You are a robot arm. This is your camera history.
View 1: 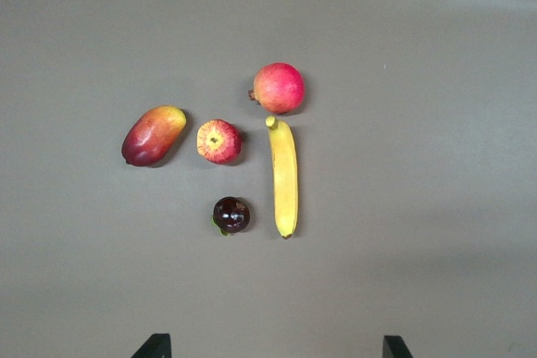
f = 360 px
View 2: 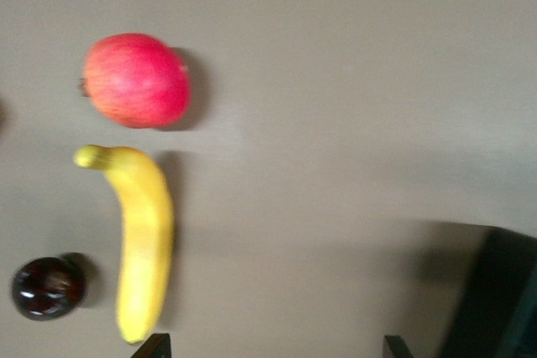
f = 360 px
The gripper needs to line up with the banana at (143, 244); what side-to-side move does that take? left: 5.2 in
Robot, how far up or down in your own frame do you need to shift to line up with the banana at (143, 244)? up: 1.0 in
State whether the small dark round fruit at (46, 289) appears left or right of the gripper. left
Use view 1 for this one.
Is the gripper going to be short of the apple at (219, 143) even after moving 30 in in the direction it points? no
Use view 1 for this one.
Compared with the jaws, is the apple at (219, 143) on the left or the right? left
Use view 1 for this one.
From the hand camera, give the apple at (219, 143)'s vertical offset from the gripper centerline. up: 5.7 in
